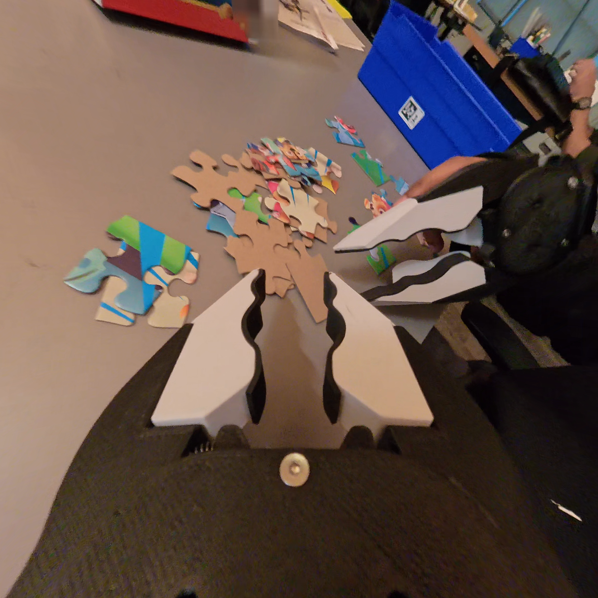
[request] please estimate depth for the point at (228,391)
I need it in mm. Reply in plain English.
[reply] Around 69 mm.
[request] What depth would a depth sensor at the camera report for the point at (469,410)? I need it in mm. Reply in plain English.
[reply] The camera is 65 mm from the point at (469,410).
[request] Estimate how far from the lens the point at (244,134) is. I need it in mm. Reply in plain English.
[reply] I'd say 263 mm.
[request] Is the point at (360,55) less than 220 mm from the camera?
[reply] No
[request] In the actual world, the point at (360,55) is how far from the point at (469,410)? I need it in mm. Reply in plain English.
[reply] Just about 733 mm.
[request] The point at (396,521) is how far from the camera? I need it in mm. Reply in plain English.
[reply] About 44 mm.
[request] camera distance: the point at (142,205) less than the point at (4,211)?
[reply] No
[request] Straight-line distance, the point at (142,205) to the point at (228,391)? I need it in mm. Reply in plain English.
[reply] Close to 171 mm.
